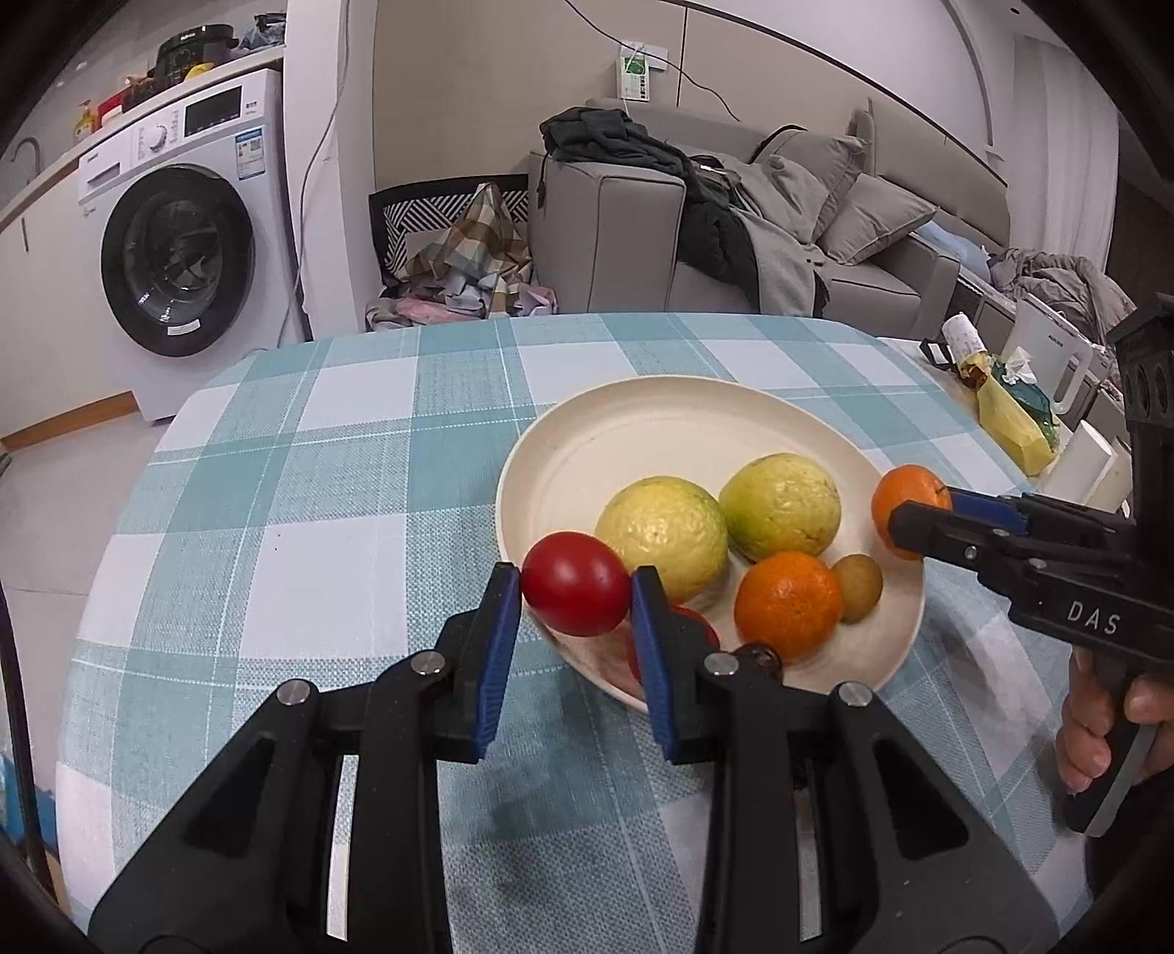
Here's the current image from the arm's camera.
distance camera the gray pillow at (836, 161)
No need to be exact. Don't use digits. nine hundred forty millimetres
